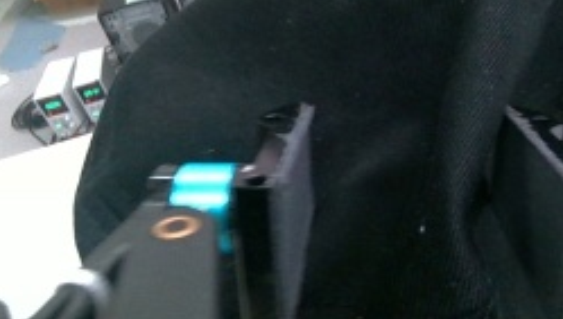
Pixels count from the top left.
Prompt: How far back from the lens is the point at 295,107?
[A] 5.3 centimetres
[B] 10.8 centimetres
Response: [B]

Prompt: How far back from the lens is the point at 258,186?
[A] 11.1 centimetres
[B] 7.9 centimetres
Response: [B]

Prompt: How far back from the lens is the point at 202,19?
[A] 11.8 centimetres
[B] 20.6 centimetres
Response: [A]

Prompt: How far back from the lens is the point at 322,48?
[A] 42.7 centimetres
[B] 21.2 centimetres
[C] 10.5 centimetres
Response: [C]

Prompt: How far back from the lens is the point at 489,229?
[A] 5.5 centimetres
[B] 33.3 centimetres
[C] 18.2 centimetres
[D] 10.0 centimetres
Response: [D]

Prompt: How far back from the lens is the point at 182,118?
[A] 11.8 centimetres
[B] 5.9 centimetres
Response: [A]

